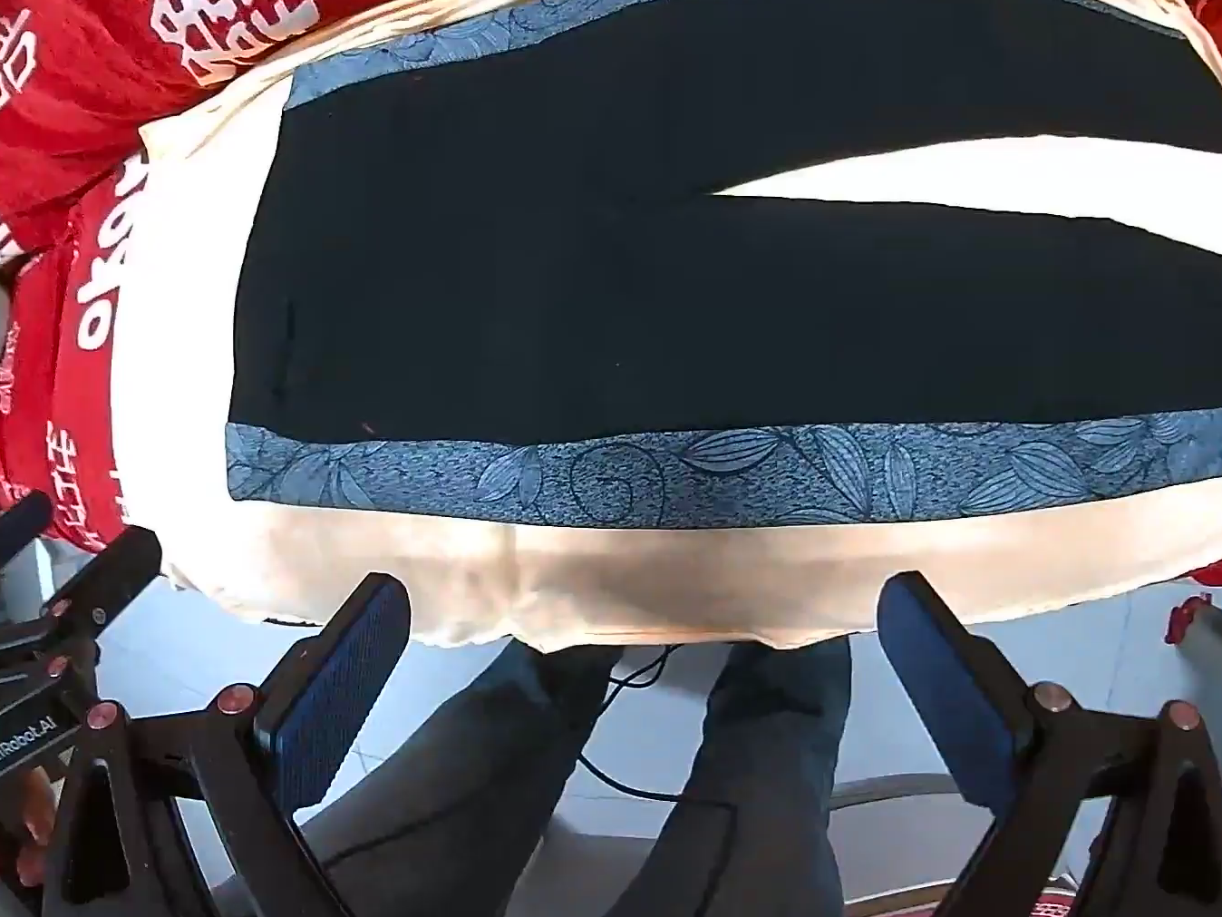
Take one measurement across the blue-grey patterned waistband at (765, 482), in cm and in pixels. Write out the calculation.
Actual size ≈ 5.0 cm
Opposite edges: (765, 427), (766, 525)
Size in the image = √((766 − 765)² + (525 − 427)²) = 98 px
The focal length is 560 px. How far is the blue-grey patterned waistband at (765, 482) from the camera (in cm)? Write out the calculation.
Depth = focal length × actual size ÷ size in the image = 560 × 5.0 ÷ 98 = 28.6 cm
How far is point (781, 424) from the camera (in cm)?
26.8
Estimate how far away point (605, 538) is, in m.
0.292
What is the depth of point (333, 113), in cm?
32.7
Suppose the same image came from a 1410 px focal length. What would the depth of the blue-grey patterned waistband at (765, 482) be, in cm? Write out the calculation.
Depth = focal length × actual size ÷ size in the image = 1410 × 5.0 ÷ 98 = 71.9 cm
